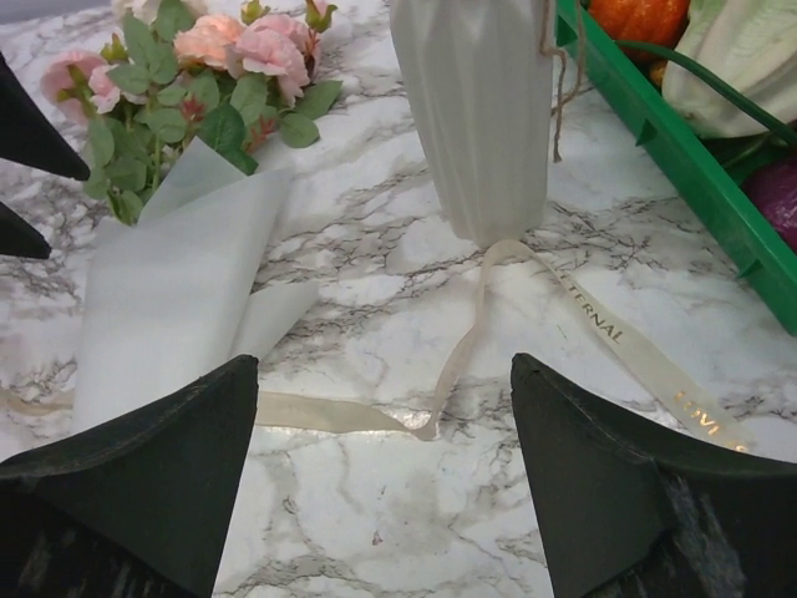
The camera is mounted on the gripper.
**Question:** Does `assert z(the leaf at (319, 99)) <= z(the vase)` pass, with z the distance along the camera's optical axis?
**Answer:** No

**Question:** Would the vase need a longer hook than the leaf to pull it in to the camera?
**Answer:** No

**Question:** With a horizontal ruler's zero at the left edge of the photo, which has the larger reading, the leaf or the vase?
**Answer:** The vase

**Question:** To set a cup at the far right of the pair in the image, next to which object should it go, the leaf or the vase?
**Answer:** The vase

